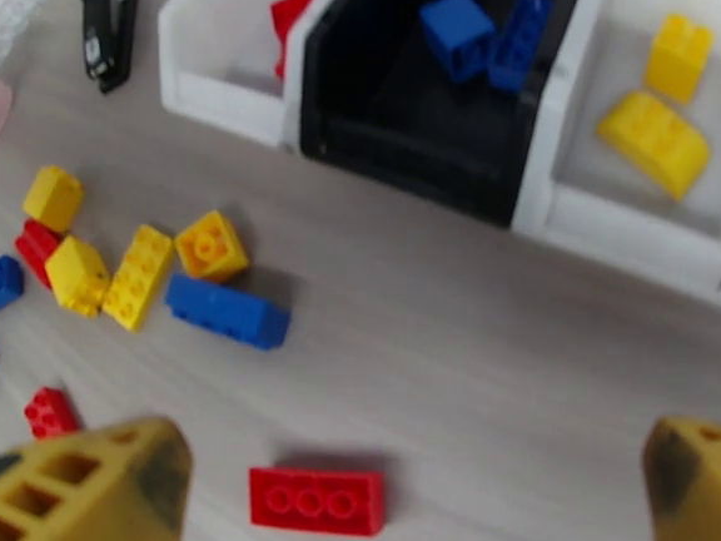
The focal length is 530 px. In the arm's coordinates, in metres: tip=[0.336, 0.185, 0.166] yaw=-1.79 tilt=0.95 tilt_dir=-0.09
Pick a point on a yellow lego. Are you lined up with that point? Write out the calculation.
Yellow lego: pixel (644, 129)
Going straight down, the gripper lands at: (491, 446)
Error right in the picture: about 0.092 m
Error up in the picture: about 0.151 m
Picture right, in the arm's axes = (cos(yaw), sin(yaw)) = (cos(-1.79), sin(-1.79)) = (-0.217, -0.976)
Picture up, in the arm's axes = (-sin(yaw), cos(yaw)) = (0.976, -0.217)
Move = error right * picture right + error up * picture up = 0.092 * (-0.217, -0.976) + 0.151 * (0.976, -0.217) = (0.127, -0.123) m
Target = tip + move = (0.336, 0.185) + (0.127, -0.123) = (0.463, 0.062) m
Length of the move = sqrt(0.127^2 + (-0.123)^2) = 0.177 m
Lined up (within 0.02 m)? 0.177 >= 0.02, so no
